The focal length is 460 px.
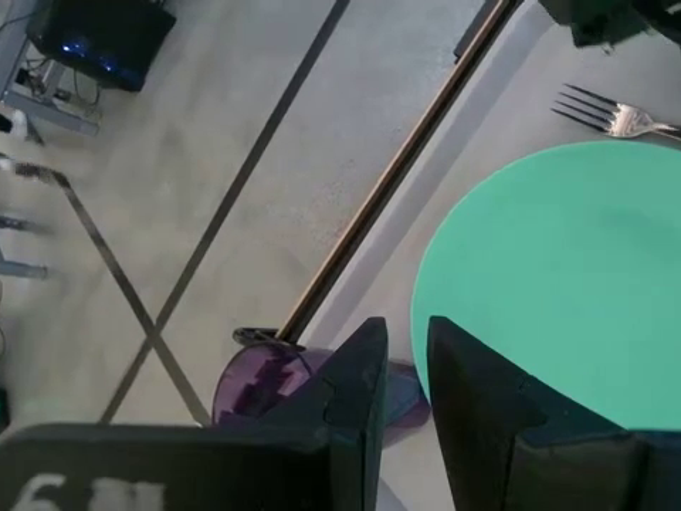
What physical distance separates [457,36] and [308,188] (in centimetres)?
72.0

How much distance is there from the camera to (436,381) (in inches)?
3.67

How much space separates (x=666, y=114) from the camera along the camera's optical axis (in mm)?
307

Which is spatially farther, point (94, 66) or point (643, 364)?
point (94, 66)

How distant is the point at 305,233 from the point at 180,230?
2.616 ft

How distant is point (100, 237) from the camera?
2.681 metres

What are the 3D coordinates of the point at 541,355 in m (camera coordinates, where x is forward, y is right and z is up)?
(0.330, 0.148, -0.074)

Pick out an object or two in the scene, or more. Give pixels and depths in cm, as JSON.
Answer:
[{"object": "cup", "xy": [257, 391], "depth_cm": 29.4}]

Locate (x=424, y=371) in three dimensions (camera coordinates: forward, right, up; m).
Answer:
(0.370, 0.069, -0.094)

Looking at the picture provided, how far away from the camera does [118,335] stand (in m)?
2.414

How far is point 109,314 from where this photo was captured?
2495mm

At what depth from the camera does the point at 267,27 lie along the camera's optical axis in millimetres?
2014

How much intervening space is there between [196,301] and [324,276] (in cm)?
172.5

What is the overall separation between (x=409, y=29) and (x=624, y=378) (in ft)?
4.993

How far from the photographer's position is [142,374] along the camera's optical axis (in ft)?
7.304

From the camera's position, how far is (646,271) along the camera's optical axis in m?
0.297

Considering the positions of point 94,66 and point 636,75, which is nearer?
point 636,75

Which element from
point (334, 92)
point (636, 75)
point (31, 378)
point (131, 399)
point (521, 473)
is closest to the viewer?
point (521, 473)
